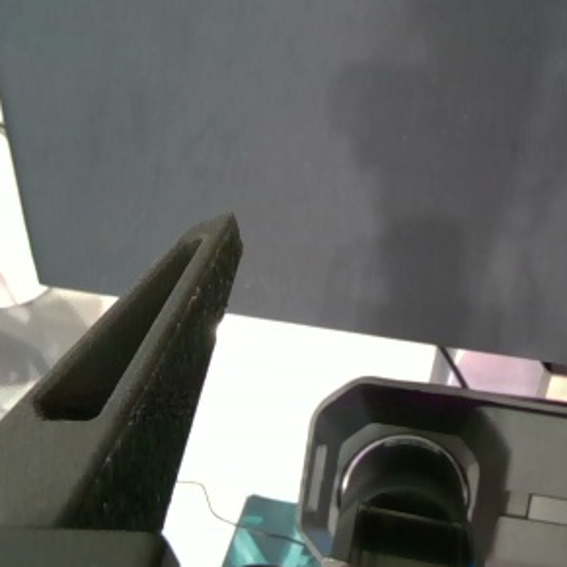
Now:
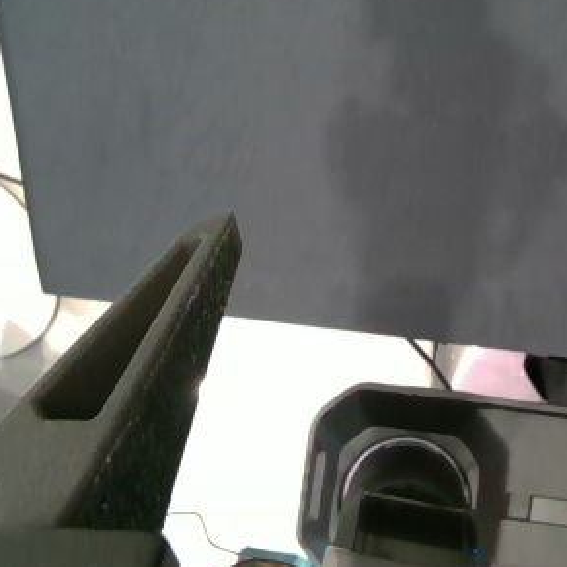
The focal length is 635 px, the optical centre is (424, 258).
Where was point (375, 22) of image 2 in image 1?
[384, 20]
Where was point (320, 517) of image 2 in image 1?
[319, 509]
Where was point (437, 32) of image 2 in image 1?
[451, 33]
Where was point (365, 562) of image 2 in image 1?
out of view
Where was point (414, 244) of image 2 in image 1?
[420, 250]
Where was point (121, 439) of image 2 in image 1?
on the gripper
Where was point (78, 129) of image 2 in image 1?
[71, 123]
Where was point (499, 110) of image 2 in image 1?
[515, 117]
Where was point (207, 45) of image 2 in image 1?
[205, 40]
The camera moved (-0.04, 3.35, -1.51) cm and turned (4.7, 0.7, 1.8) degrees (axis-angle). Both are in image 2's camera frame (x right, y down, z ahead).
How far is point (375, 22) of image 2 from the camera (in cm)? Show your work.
Match in image 1: (384, 20)
Lens distortion: small
Corrected for the turn = (384, 20) rotated by (-4.7, -0.7, -1.8) degrees = (371, 79)
Disparity in y = 79 - 22 = 57 px
Pixels from centre = 79 - 258 = -179 px
Depth = (focal length * move down - pixels from centre * move ahead) / disparity = (635 * 3.35 - (-179) * (-1.51)) / 57 = (2127.25 - 270.29) / 57 = 1856.96 / 57 = 32.6 cm
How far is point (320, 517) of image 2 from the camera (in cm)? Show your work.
Match in image 1: (319, 509)
Lens distortion: small
Corrected for the turn = (319, 509) rotated by (-4.7, -0.7, -1.8) degrees = (316, 575)
Disparity in y = 575 - 517 = 58 px
Pixels from centre = 575 - 258 = 317 px
Depth = (focal length * move down - pixels from centre * move ahead) / disparity = (635 * 3.35 - 317 * (-1.51)) / 58 = (2127.25 - (-478.67)) / 58 = 2605.92 / 58 = 44.9 cm
